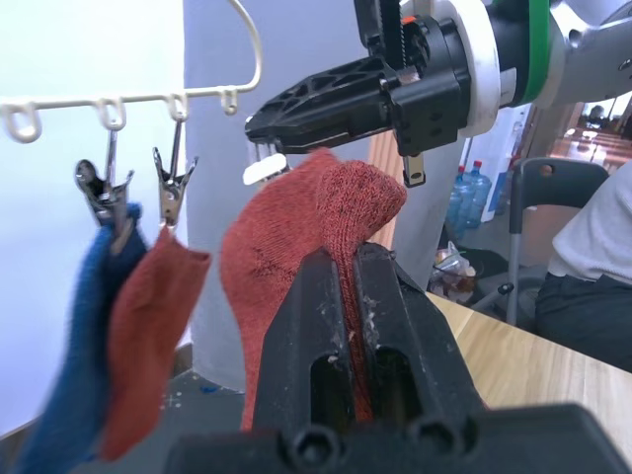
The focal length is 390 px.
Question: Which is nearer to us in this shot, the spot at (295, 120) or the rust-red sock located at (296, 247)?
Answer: The rust-red sock located at (296, 247).

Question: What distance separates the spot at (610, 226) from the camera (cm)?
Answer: 83.0 cm.

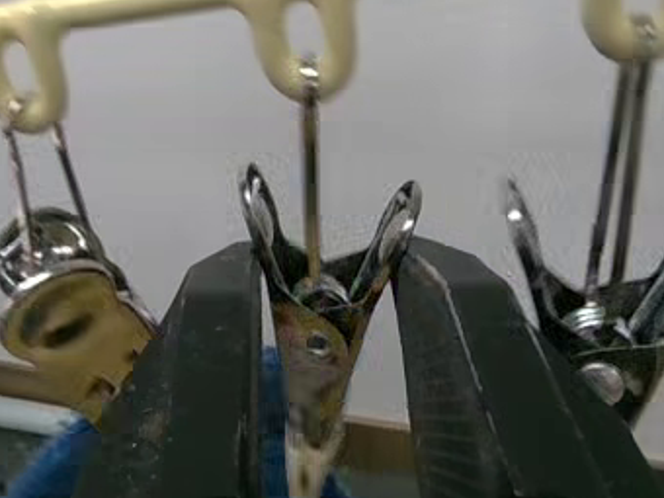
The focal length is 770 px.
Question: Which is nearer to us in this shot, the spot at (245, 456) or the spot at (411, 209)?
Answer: The spot at (245, 456).

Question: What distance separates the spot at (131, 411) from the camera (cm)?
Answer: 7.0 cm.

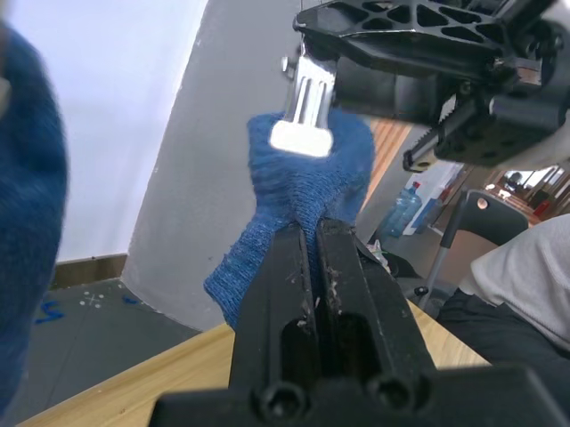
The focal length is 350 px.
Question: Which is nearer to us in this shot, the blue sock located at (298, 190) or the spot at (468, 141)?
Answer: The blue sock located at (298, 190).

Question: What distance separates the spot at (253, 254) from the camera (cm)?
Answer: 10.5 cm.

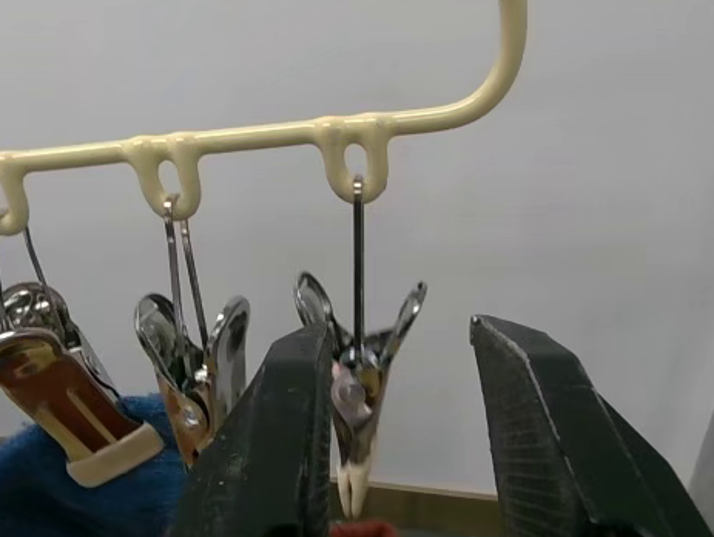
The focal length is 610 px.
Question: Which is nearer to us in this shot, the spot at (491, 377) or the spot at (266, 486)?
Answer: The spot at (266, 486).

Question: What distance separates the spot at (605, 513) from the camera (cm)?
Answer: 6.1 cm.

